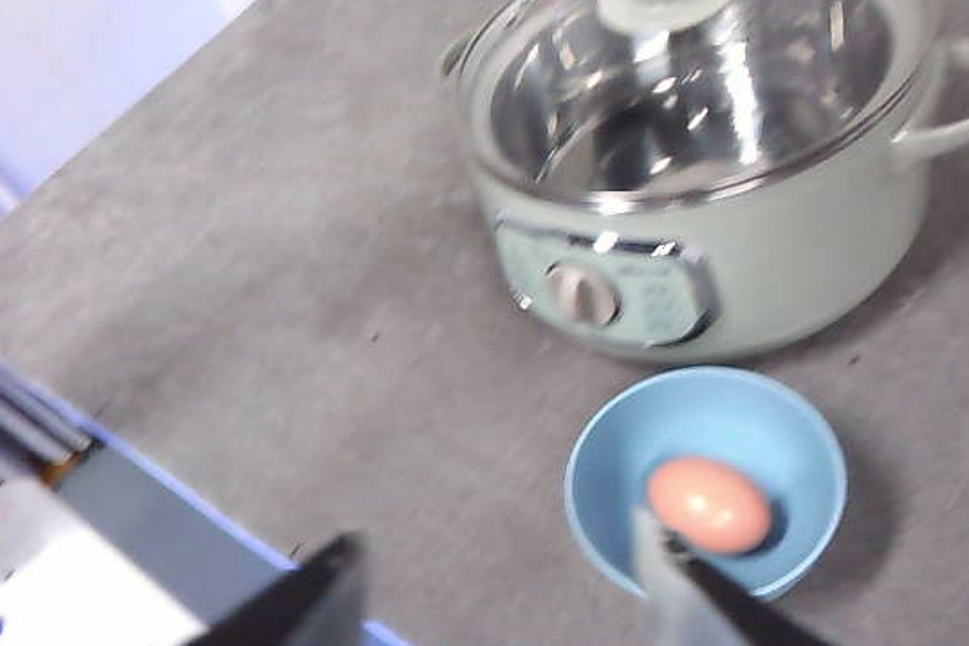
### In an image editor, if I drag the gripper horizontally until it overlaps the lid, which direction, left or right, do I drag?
right

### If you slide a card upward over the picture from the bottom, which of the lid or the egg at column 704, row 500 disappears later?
the lid

